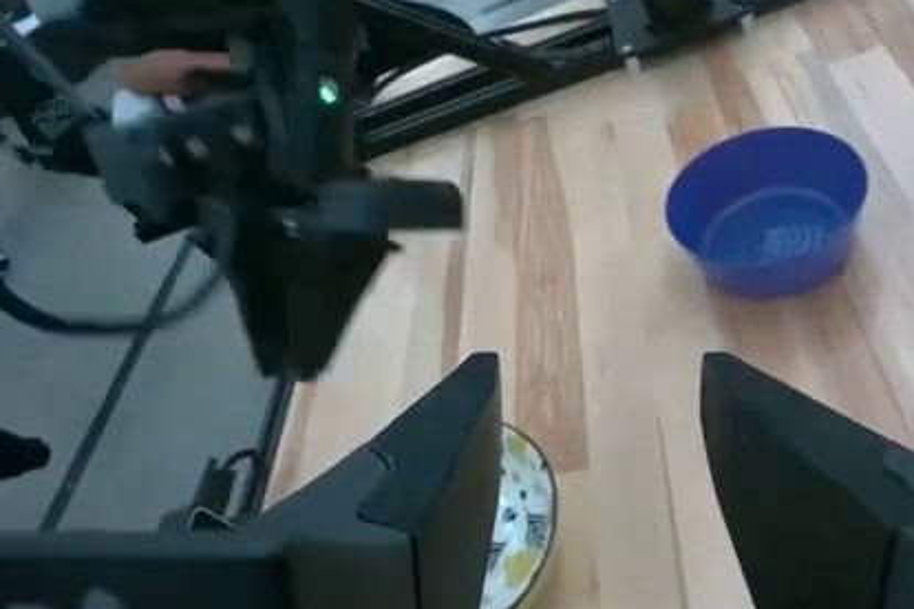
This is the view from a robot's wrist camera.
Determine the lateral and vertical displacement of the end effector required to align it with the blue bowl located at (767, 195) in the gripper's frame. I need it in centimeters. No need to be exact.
In the tool frame, pointing the fingers straight at the blue bowl located at (767, 195) calls for a shift of 15cm to the right and 8cm down.
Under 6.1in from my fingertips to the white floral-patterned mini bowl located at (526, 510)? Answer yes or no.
No
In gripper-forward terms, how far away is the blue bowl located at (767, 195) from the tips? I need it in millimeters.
369mm.
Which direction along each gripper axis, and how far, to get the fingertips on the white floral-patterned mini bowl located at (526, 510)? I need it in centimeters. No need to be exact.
It's 1cm to the left, 20cm down and 20cm forward.
